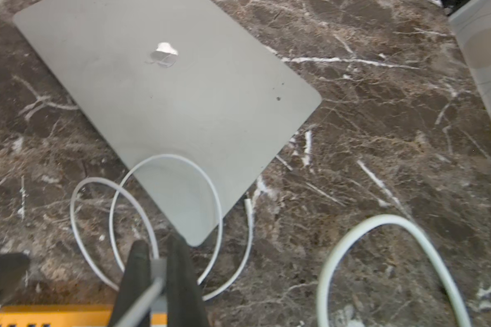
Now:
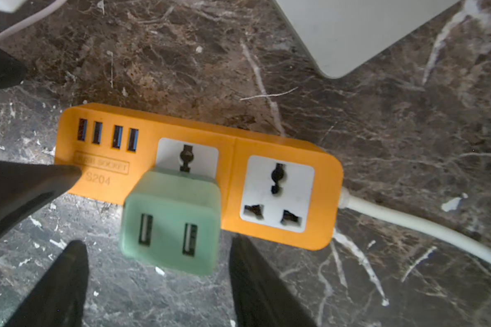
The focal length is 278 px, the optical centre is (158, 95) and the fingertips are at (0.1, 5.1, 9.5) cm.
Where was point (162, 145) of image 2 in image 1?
out of view
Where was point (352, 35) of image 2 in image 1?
[200, 213]
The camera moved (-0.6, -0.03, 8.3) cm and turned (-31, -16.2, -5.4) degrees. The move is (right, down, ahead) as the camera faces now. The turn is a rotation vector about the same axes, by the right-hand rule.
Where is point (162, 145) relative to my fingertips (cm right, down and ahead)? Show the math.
Same point in image 1: out of view, so can't triangulate
Estimated depth ≈ 15.7 cm
Right of the camera ≈ 0.2 cm
Down from the camera ≈ 2.6 cm
Offset = (right, down, depth) - fingertips = (0.2, 2.6, 15.7) - (0.1, 5.1, 9.5) = (0.1, -2.5, 6.2) cm
Would the fingertips close on that exact spot? no
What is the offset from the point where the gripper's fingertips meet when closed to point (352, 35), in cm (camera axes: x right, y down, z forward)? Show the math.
Same point in image 1: (200, 213)
Lens distortion: small
Without the rotation = (200, 213) rotated by (31, 16.2, 5.4) degrees = (277, 65)
Disparity in x = 277 - 352 = -75 px
Pixels from centre = 277 - 158 = 119 px
Depth = (focal length * move right - pixels from centre * move ahead) / disparity = (278 * (-0.6) - 119 * 8.3) / (-75) = (-166.8 - 987.7) / (-75) = -1154.5 / (-75) = 15.4 cm
Right of the camera ≈ 10.7 cm
Down from the camera ≈ -3.1 cm
Offset = (right, down, depth) - fingertips = (10.7, -3.1, 15.4) - (0.1, 5.1, 9.5) = (10.6, -8.2, 5.9) cm
Would the fingertips close on that exact spot? no
